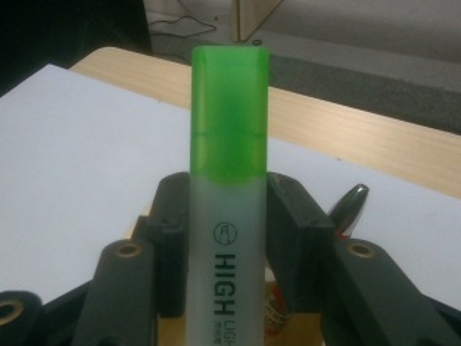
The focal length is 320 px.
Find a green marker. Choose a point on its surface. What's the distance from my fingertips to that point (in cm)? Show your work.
Where the fingertips would meet: at (223, 195), depth ≈ 11.2 cm
Green marker: at (230, 68), depth ≈ 7.8 cm
Forward = object depth − fingertip depth = 7.8 − 11.2 = -3.4 cm
Right of the fingertips ≈ -0.1 cm
Down from the fingertips ≈ -3.3 cm
Total distance = √(forward² + right² + down²) = √((-3.4)² + (-0.1)² + (-3.3)²) = 4.7 cm
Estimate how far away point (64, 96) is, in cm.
39.5
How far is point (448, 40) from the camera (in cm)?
153.0
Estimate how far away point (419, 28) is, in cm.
162.3
